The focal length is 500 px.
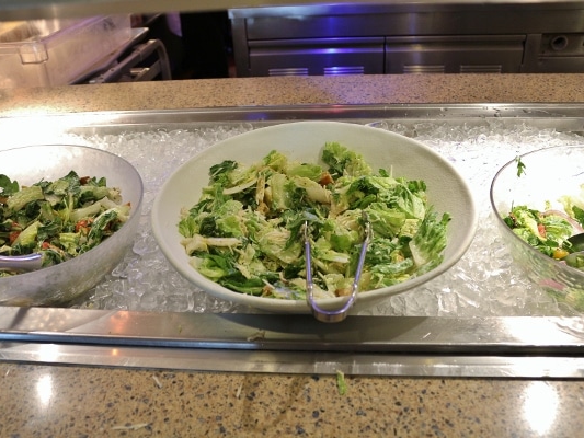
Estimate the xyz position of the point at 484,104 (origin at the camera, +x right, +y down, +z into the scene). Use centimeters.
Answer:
(46, -27, 119)

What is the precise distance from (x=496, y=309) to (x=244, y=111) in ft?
2.55

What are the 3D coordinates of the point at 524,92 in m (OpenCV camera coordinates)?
(0.59, -0.32, 1.29)

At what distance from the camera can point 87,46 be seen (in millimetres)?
2171

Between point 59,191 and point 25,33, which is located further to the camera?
point 25,33

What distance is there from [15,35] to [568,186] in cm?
213

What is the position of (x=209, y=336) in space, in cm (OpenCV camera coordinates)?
(-11, 16, 67)

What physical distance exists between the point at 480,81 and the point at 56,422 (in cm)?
129

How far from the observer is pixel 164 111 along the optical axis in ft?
4.21

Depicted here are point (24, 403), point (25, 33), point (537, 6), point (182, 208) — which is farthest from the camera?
point (537, 6)

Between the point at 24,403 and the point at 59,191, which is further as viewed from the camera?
the point at 59,191

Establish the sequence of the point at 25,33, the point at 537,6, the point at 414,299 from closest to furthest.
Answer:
the point at 414,299 → the point at 25,33 → the point at 537,6

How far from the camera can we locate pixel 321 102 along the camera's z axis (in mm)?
1294

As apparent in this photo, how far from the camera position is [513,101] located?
1.23m

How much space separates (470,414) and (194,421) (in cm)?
32

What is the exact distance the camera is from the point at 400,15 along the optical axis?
258 centimetres

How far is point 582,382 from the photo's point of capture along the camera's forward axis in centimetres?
61

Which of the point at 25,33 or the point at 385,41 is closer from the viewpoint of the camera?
the point at 25,33

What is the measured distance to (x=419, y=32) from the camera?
263 cm

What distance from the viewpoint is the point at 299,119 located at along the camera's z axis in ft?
3.95

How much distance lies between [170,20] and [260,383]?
367cm

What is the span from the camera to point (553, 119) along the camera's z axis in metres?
1.13

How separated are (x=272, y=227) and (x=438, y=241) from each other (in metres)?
0.27
